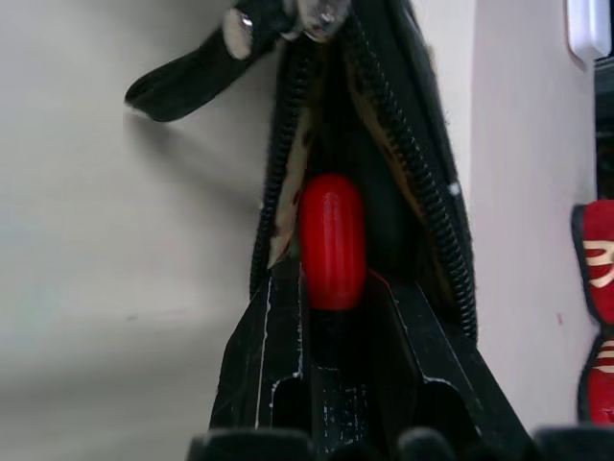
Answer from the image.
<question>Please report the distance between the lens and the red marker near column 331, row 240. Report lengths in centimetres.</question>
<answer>8.6 centimetres</answer>
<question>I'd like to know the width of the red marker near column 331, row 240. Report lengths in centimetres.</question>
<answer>1.5 centimetres</answer>
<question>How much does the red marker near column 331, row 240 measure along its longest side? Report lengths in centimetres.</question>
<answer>3.2 centimetres</answer>
